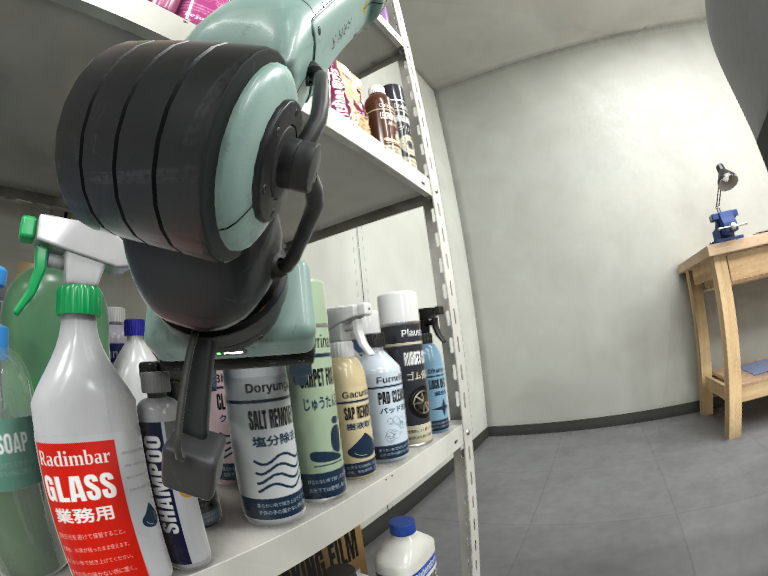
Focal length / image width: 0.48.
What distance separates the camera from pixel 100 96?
0.064 metres

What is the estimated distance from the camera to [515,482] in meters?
1.363

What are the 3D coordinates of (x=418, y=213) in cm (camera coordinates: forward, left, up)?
(183.2, -17.6, 38.0)

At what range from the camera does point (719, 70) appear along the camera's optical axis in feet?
4.647

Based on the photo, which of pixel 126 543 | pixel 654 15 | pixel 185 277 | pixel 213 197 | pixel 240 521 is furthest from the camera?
pixel 654 15

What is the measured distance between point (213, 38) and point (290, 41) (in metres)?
0.029

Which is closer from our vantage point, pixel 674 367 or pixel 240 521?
pixel 240 521

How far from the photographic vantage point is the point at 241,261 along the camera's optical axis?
4.58 inches

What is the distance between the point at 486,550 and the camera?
2.871ft

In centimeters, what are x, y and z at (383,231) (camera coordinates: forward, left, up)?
(148.6, 0.2, 23.2)

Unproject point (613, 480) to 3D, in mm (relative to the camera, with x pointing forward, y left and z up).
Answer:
(1111, -913, -766)

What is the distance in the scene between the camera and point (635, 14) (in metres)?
1.591

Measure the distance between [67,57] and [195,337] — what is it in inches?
13.72

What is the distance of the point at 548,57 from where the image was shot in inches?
83.64

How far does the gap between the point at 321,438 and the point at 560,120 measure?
250.4cm

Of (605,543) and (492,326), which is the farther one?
(492,326)

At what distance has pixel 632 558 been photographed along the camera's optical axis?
61.1cm

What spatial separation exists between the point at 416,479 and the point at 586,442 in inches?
67.13

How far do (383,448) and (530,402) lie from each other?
195.6 cm

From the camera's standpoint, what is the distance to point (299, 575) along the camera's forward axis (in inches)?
18.54

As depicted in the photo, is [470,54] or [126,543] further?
[470,54]

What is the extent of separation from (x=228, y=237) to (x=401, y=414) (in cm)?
40.0

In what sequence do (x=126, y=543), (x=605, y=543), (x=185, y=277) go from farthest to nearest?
(x=605, y=543) > (x=126, y=543) > (x=185, y=277)
